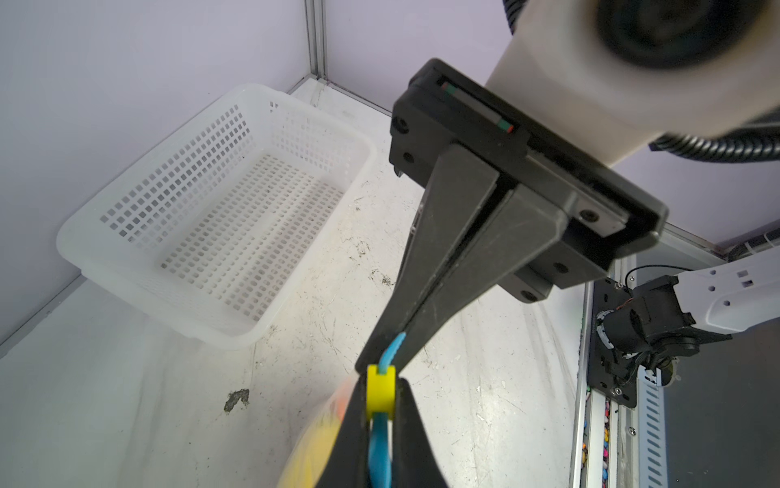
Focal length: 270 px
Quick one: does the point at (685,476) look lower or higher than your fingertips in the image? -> Lower
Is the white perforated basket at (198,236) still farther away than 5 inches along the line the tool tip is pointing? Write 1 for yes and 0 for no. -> 1
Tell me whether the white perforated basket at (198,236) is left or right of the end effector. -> Left
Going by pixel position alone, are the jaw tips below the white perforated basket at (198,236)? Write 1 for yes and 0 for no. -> 1
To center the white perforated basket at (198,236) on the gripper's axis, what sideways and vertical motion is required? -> 11.2 inches to the left / 4.0 inches down
